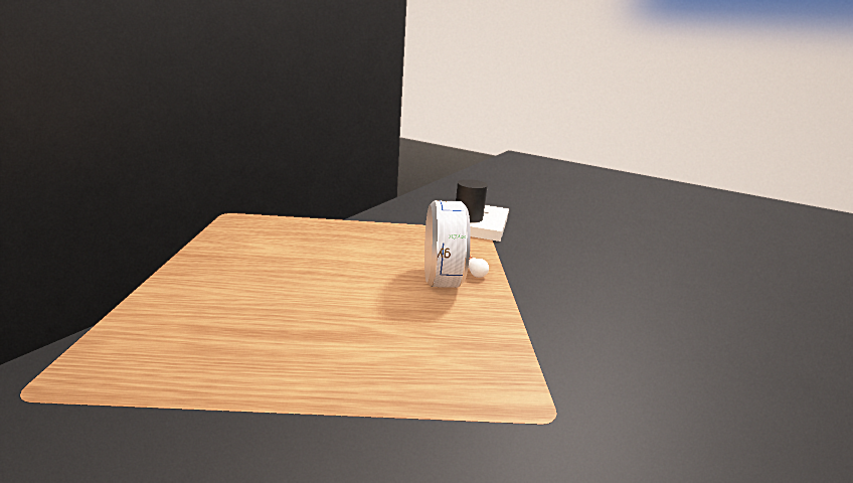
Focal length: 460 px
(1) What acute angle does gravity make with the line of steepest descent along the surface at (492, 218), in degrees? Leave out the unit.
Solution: 89
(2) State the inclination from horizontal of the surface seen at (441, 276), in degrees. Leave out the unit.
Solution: 68
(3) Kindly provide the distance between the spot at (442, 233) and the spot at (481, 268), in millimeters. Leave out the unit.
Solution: 83
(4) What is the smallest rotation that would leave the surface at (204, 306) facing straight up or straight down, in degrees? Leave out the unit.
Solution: 0
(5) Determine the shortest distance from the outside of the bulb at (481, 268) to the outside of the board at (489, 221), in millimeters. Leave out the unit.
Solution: 85
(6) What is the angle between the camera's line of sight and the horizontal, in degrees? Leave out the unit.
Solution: 24
